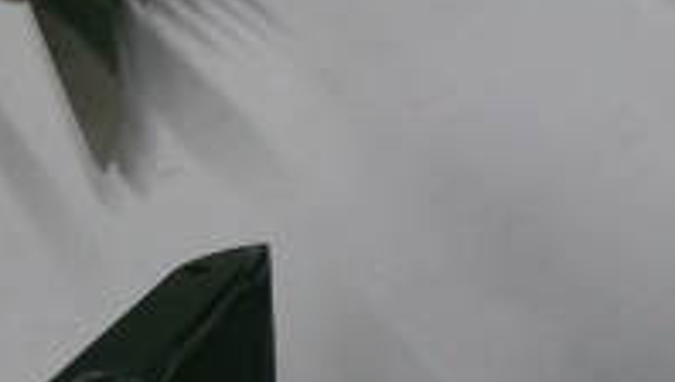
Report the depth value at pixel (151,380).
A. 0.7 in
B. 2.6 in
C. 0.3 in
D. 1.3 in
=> B.
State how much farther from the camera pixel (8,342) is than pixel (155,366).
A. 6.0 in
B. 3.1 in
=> B.
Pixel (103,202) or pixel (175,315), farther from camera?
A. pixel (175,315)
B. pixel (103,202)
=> B.
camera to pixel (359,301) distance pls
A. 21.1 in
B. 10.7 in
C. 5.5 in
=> C.
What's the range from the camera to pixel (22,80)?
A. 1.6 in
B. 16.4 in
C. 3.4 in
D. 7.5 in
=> D.
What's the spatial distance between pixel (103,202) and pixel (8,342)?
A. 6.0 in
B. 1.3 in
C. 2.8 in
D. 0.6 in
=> B.
